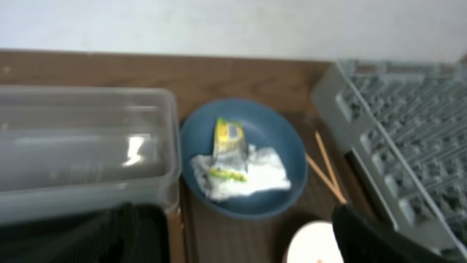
**Checking alignment with the light blue bowl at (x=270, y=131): does the arm go left or right?
Options: right | left**
right

**Is the light blue bowl beyond where the jaws end up after a 20 centimetres advance along their pointing direction?
Options: No | Yes**
Yes

